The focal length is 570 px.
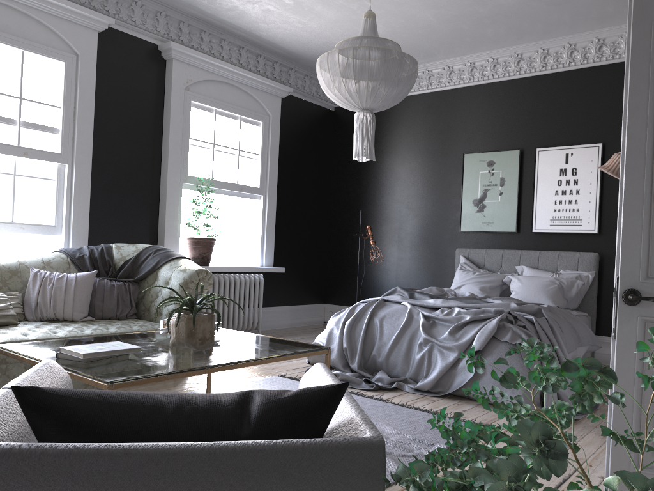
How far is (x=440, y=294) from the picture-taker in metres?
6.27

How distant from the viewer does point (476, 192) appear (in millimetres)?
7594

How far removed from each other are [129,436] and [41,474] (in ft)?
0.57

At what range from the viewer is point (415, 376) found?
488 centimetres

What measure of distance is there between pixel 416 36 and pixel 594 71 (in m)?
2.18

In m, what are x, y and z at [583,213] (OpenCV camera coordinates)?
(3.06, -0.51, 6.75)

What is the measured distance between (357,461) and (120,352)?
204cm

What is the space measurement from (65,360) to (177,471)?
202cm

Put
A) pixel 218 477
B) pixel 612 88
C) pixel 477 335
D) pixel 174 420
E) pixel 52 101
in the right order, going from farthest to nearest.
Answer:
pixel 612 88, pixel 52 101, pixel 477 335, pixel 174 420, pixel 218 477

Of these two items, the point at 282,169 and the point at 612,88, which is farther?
the point at 282,169

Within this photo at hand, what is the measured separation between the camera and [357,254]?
8839mm

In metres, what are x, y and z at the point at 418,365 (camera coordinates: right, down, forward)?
(0.78, 0.93, 4.85)

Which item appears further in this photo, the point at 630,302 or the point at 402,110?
the point at 402,110

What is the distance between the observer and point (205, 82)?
277 inches

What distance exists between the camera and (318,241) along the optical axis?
29.6 feet

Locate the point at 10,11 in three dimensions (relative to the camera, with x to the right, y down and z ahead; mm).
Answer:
(-2930, -2272, 5243)

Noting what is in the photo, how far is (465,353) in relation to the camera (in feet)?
15.2

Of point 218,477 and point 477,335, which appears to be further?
point 477,335

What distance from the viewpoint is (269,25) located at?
22.9ft

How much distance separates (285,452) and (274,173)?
23.8ft

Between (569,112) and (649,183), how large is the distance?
4.82m

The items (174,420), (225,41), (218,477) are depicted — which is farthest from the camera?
(225,41)

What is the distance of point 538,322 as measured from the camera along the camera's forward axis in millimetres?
4772
